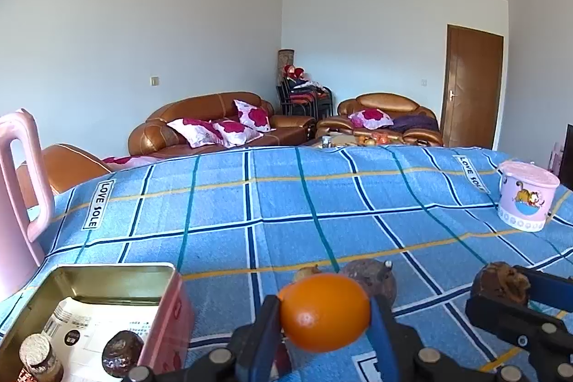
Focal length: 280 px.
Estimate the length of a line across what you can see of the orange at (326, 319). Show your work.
Real size ≈ 3.3 cm
Edges: (320, 273), (330, 350)
Size in pixels = √((330 − 320)² + (350 − 273)²) = 78 px
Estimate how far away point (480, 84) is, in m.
3.272
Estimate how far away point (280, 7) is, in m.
3.400
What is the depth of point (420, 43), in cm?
324.2
